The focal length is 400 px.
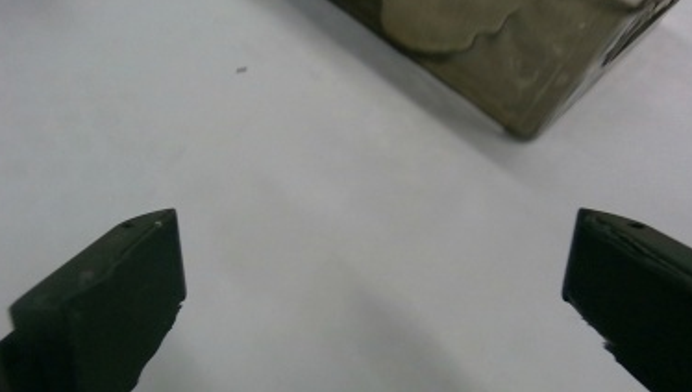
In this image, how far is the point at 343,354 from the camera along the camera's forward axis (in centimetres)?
15.3

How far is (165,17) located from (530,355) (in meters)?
0.259

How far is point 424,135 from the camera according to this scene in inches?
7.98

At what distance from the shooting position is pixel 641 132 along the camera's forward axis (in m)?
0.211

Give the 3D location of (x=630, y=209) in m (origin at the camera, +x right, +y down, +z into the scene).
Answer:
(0.132, 0.006, 0.189)

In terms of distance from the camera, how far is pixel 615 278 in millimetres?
78

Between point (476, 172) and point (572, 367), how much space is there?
90 millimetres

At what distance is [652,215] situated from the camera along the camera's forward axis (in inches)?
7.39

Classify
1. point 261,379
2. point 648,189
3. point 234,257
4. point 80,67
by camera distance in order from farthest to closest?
point 80,67 → point 648,189 → point 234,257 → point 261,379

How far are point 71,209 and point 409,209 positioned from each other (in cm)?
15.1

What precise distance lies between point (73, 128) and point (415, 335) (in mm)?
189

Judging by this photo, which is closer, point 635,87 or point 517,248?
point 517,248

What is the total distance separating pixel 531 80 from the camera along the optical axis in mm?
174

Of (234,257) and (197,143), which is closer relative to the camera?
(234,257)

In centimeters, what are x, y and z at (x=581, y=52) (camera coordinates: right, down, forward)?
(8.8, -5.4, 15.1)

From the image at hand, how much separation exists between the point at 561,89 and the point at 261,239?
141 millimetres

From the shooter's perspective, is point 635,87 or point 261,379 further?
point 635,87

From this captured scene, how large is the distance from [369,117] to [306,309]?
10.2 centimetres

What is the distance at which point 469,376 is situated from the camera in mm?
151

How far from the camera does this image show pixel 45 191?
0.179 metres

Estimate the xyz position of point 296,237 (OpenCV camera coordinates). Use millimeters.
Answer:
(-21, 18, 174)

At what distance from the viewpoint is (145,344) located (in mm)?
73

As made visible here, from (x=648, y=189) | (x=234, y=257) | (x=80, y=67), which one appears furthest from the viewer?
(x=80, y=67)
